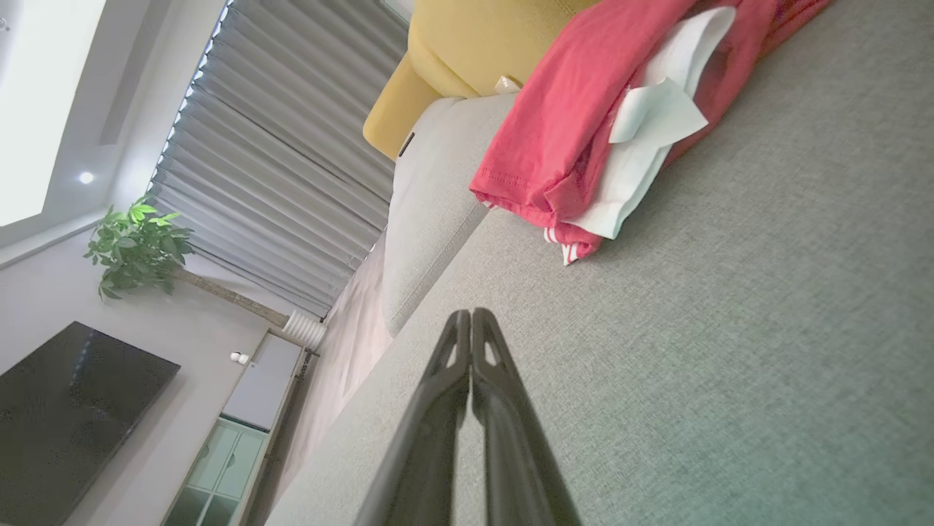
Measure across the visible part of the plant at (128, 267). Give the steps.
Physical size ≈ 74.9 cm
Edge pixels: (113, 298), (156, 215)
Size in the image = √((156 − 113)² + (298 − 215)²) = 93 px
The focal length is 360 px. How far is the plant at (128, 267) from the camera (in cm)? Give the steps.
Distance = focal length × physical size / size in the image = 360 × 74.9 / 93 = 289.9 cm
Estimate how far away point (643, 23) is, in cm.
19.3
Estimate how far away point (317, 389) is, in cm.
257.4
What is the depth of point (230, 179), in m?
3.46
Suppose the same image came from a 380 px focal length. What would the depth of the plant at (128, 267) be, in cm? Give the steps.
Distance = focal length × physical size / size in the image = 380 × 74.9 / 93 = 306.0 cm
